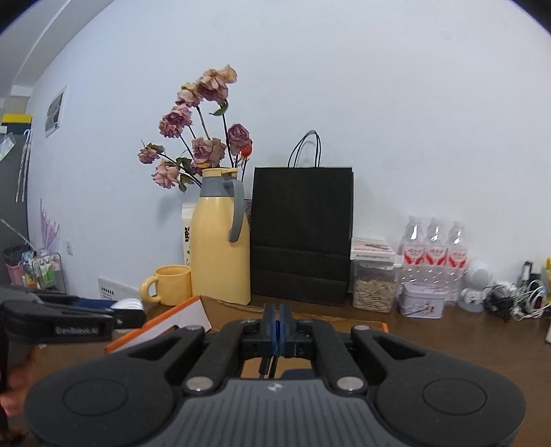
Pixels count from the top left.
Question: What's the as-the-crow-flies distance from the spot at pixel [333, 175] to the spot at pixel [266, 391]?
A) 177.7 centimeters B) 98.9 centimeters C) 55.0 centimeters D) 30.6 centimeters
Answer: C

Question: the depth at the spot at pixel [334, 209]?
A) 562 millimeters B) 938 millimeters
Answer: A

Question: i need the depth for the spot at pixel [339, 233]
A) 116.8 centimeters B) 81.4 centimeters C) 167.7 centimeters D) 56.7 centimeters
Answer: D

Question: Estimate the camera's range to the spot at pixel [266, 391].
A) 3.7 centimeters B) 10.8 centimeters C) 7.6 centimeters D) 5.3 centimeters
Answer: D

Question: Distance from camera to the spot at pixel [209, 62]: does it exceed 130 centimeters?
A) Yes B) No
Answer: B

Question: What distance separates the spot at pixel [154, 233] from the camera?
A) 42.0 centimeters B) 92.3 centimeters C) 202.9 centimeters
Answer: B

